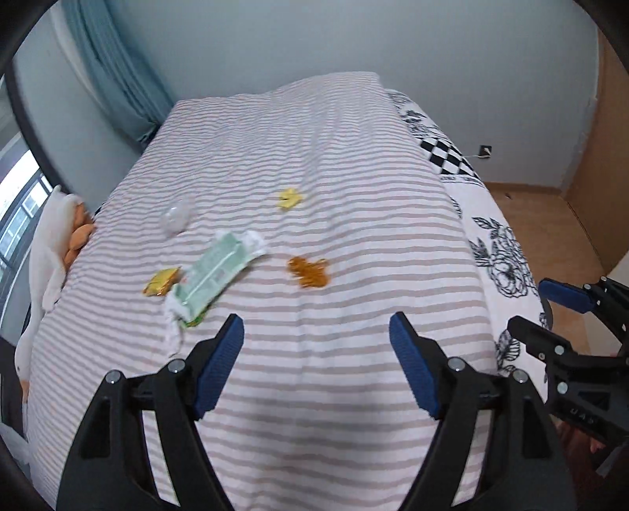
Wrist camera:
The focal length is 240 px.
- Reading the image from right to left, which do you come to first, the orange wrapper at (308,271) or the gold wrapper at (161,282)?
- The orange wrapper.
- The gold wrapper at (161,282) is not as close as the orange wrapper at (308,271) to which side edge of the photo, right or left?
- Right.
